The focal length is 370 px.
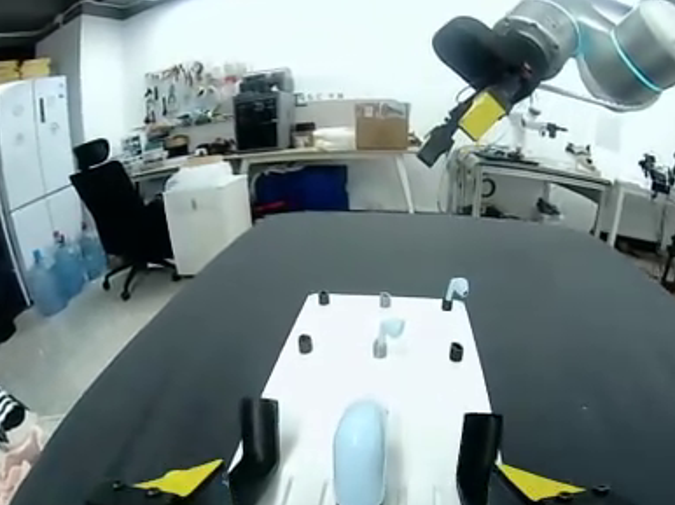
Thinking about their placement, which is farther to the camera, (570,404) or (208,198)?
(208,198)

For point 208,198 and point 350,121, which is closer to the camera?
point 208,198

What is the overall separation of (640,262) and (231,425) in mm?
3854

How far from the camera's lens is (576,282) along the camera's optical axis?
42.3cm

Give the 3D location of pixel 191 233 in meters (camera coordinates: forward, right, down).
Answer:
(2.244, -0.929, -0.154)

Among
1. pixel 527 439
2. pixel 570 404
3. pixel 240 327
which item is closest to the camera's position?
pixel 527 439

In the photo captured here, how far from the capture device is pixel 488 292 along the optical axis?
1.294 feet

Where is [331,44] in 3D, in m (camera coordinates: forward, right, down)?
(2.771, -0.080, -1.780)

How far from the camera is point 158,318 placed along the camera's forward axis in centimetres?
37.4

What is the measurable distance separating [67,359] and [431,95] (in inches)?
122.58

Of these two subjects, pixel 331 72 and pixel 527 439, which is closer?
pixel 527 439

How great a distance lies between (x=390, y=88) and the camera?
2.808m

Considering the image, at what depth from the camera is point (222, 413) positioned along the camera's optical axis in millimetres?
235

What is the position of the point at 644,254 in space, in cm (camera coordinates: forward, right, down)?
(286.5, 313.4, -18.1)

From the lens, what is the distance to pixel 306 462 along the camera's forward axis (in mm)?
185

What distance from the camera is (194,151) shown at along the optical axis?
3.167 metres

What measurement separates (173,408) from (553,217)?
3096mm

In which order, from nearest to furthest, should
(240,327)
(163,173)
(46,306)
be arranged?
1. (240,327)
2. (46,306)
3. (163,173)

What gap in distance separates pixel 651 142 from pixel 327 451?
12.112 ft

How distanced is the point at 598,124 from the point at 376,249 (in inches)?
114.84

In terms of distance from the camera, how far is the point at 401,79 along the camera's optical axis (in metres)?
2.768

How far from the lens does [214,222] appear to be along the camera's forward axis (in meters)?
2.190

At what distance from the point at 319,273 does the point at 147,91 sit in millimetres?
3698
